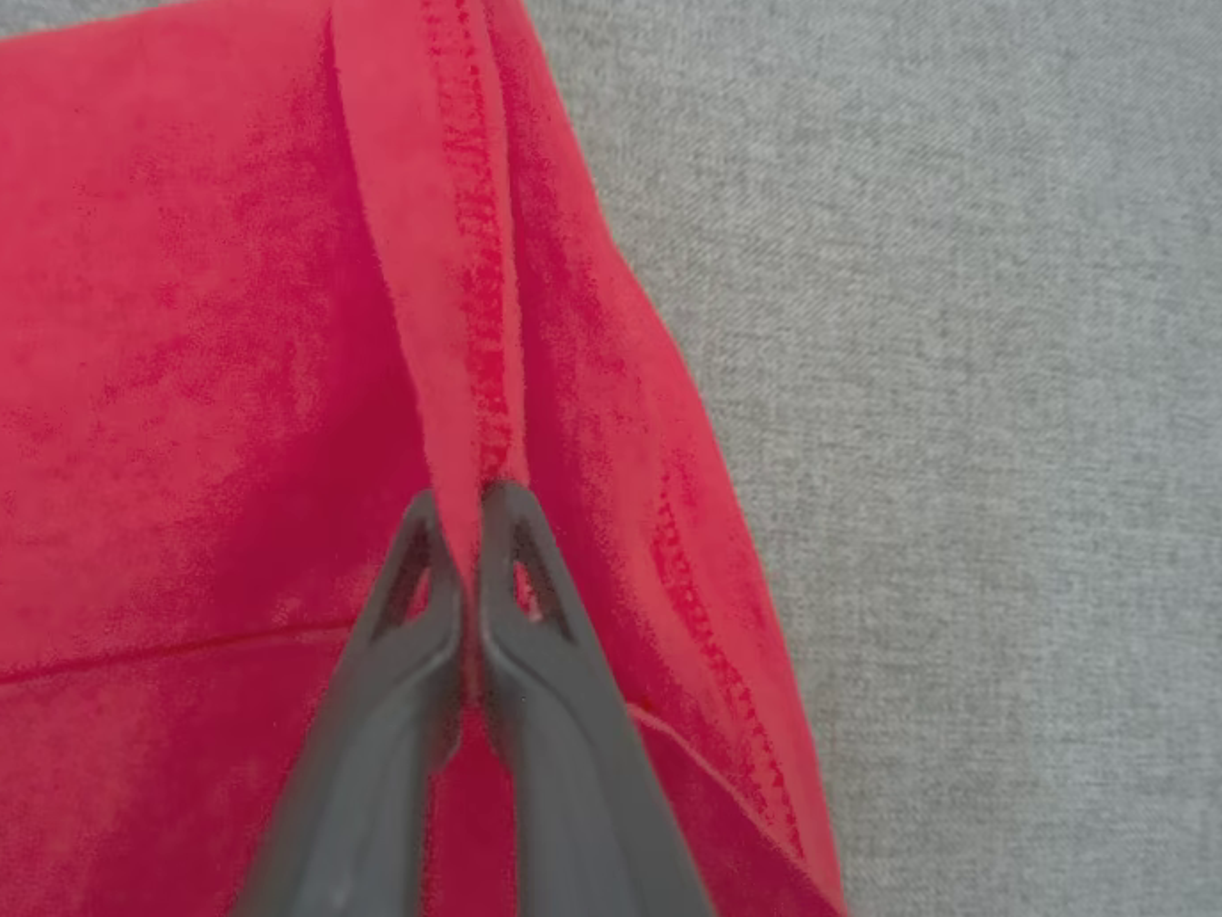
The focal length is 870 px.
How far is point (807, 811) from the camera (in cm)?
11.7
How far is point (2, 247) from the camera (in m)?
0.12
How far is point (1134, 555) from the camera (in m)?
0.14
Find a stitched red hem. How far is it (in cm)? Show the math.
Location: (464, 189)
Endpoints: (377, 254), (512, 234)
Size in the image = sqrt((512 - 377)^2 + (254 - 234)^2) = 136 px
True size ≈ 1.8 cm
Distance from the camera = focal length * true size / size in the image = 870 * 1.8 / 136 = 11.5 cm
